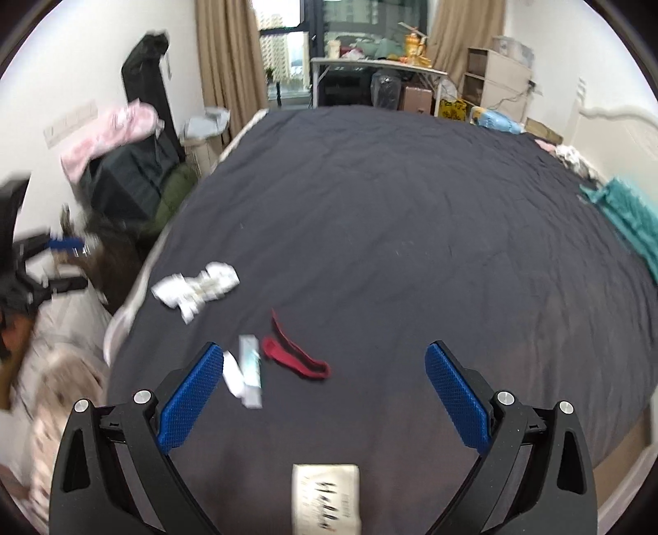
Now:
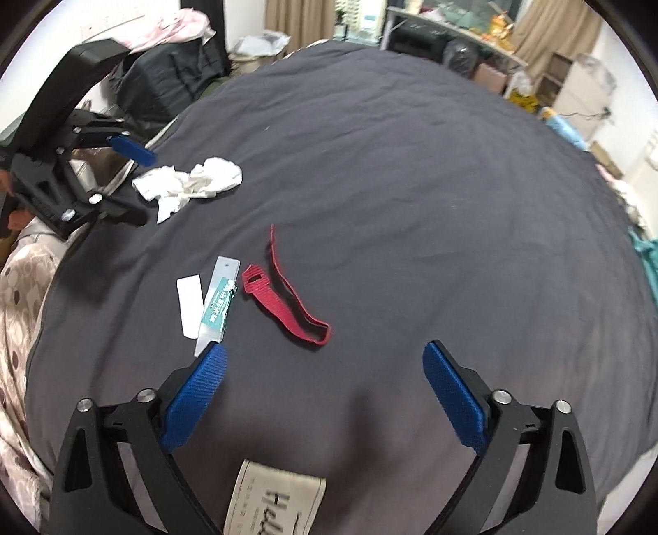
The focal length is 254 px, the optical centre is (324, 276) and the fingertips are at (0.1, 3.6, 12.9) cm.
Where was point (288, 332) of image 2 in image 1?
[302, 375]
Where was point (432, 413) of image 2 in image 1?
[415, 415]
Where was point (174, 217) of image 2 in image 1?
[197, 318]
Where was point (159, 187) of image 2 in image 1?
[176, 293]
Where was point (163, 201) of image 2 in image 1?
[183, 305]
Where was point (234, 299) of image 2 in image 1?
[261, 364]
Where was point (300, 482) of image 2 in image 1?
[339, 470]
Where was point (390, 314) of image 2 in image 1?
[367, 348]
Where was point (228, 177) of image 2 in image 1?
[227, 278]
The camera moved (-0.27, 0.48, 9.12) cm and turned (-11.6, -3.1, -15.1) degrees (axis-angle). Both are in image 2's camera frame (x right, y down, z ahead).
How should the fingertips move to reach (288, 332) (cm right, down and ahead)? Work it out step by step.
Same point in image 1: (302, 375)
Lens distortion: too large to triangulate
Depth ≈ 17.2 cm
Right of the camera = (x − centre x) × depth ÷ focal length = (288 − 324) × 17.2 ÷ 254 = -2.4 cm
Down from the camera = (y − centre y) × depth ÷ focal length = (332 − 276) × 17.2 ÷ 254 = 3.8 cm
Offset = (right, down, depth) − fingertips = (-2.4, 3.8, 17.2) − (0.1, 3.6, 12.9) = (-2.5, 0.2, 4.3) cm
Between the fingers? no
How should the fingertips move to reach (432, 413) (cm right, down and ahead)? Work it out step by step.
Same point in image 1: (415, 415)
Lens distortion: too large to triangulate
Depth ≈ 15.1 cm
Right of the camera ≈ 7.8 cm
Down from the camera ≈ 9.8 cm
Offset = (right, down, depth) − fingertips = (7.8, 9.8, 15.1) − (0.1, 3.6, 12.9) = (7.7, 6.2, 2.2) cm
Between the fingers? no
